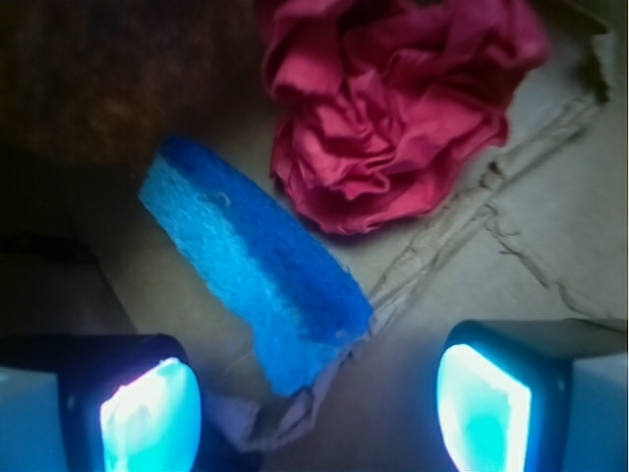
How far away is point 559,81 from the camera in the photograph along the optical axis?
8.0cm

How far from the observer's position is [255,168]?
9.4 centimetres

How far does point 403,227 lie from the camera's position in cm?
8.7

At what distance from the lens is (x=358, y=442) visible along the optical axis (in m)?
0.087

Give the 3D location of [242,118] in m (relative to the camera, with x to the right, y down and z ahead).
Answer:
(-0.017, -0.037, 0.097)

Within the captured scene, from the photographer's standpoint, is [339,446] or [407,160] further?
[339,446]

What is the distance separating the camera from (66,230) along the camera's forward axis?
0.107 m

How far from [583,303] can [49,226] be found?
0.546 ft

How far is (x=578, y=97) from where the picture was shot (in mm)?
79

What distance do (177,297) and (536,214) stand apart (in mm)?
103

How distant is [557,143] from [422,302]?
5.6 centimetres

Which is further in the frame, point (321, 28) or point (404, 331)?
point (404, 331)

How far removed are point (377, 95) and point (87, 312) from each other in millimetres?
107

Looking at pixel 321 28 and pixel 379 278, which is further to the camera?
pixel 379 278

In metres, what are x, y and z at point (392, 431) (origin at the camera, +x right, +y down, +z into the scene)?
(0.025, 0.052, 0.086)

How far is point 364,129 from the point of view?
2.46 inches

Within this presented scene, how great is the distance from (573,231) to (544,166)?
0.062 feet

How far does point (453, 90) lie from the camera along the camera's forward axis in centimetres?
6.4

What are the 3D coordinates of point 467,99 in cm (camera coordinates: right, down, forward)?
(3.4, -2.9, 6.4)

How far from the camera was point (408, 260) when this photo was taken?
0.281 feet
